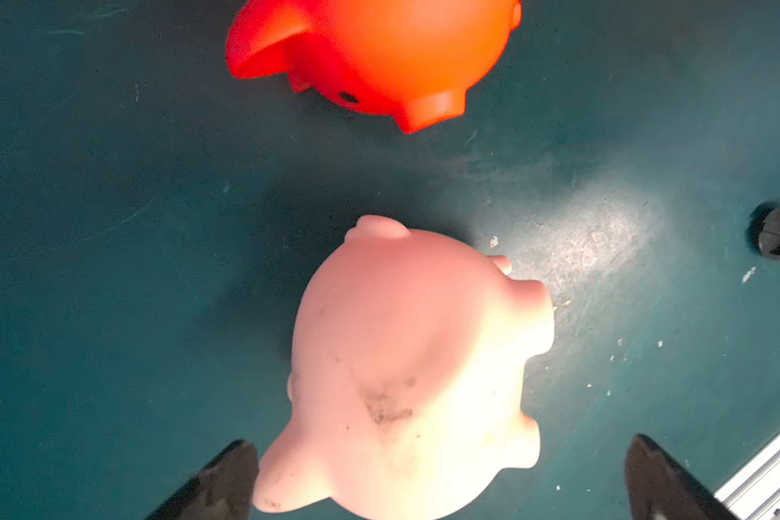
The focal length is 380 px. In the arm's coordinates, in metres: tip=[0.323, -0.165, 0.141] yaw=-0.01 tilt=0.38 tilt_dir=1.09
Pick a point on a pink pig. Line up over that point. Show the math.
Pink pig: pixel (419, 332)
Going straight down, the gripper lands at: (420, 354)
Error right in the image ≈ 0.000 m
Error up in the image ≈ 0.006 m
Image right, in the arm's axes = (cos(yaw), sin(yaw)) = (cos(-0.01), sin(-0.01)) = (1.000, -0.010)
Image up, in the arm's axes = (-sin(yaw), cos(yaw)) = (0.010, 1.000)
Move = error right * image right + error up * image up = 0.000 * (1.000, -0.010) + 0.006 * (0.010, 1.000) = (0.000, 0.006) m
New position = tip + move = (0.323, -0.165) + (0.000, 0.006) = (0.323, -0.159) m
Length of the move = sqrt(0.000^2 + 0.006^2) = 0.006 m
Lined up before moving (within 0.02 m)? 0.006 < 0.02, so yes
